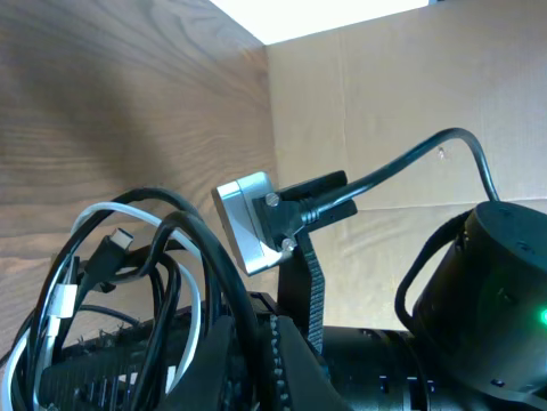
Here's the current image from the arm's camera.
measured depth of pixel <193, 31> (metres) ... 0.575
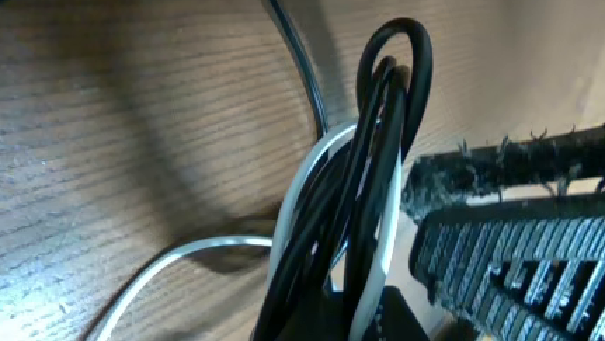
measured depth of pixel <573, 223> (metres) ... 0.076
